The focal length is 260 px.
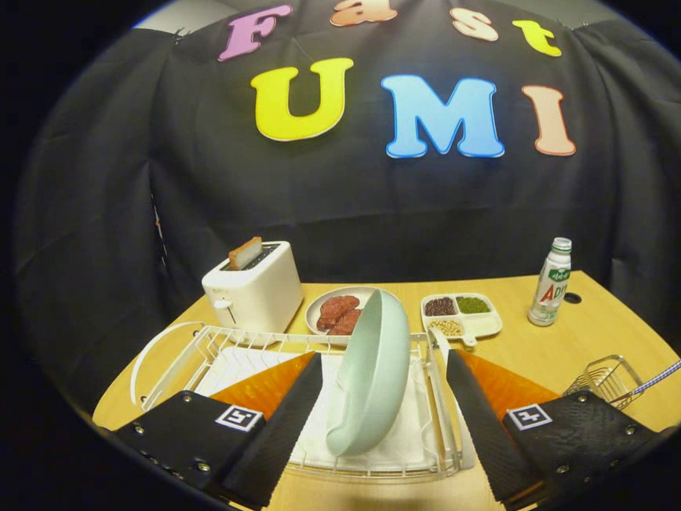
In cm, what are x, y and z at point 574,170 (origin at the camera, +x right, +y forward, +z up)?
(76.6, 54.7, 34.0)

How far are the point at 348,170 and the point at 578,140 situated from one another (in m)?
0.820

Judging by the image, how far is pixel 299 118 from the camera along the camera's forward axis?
0.628 m

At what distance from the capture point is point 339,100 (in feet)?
1.962

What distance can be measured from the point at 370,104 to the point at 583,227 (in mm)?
857

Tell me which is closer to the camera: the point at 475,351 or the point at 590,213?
the point at 475,351

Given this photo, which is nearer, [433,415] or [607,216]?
[433,415]

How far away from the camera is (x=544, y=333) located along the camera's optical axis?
0.341 m

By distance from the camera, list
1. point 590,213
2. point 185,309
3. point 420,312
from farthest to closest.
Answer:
point 185,309 → point 590,213 → point 420,312

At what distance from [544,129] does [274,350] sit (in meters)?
1.019

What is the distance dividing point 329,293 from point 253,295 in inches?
7.67

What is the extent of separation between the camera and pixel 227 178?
710 millimetres

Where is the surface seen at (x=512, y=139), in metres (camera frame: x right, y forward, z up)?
(0.498, 0.570, 0.412)

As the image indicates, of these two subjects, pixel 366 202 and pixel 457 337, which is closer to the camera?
pixel 457 337

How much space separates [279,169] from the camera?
0.688 m

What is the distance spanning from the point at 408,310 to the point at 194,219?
743 mm

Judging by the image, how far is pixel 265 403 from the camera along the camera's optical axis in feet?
0.288

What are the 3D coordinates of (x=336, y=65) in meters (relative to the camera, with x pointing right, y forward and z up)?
(-0.051, 0.553, 0.632)

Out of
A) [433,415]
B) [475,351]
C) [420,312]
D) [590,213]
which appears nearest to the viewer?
[433,415]

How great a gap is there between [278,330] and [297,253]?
1.144 feet

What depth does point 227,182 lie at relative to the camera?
715 millimetres

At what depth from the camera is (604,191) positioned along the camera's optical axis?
52.3 centimetres

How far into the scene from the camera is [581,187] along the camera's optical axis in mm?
553
